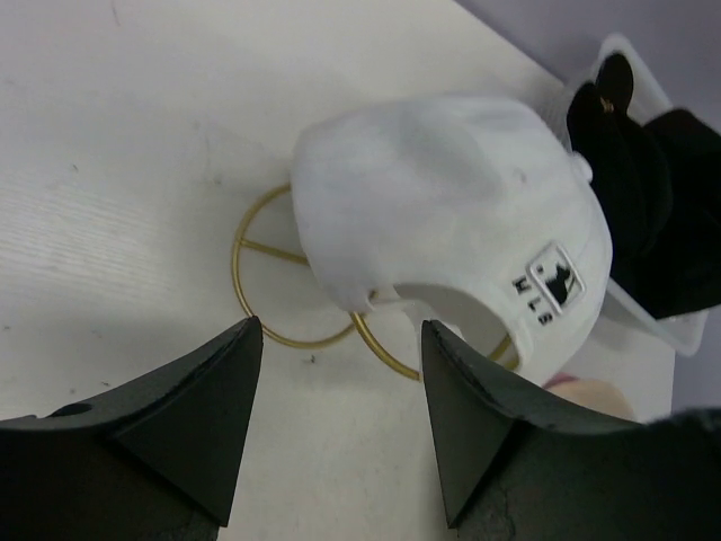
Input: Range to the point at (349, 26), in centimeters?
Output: 41.5
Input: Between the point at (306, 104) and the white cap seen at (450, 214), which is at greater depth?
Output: point at (306, 104)
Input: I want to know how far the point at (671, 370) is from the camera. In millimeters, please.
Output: 755
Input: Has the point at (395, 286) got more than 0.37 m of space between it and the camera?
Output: No.
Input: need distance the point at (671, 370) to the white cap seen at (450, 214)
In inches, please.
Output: 31.2
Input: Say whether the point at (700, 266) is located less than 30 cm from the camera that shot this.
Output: No.
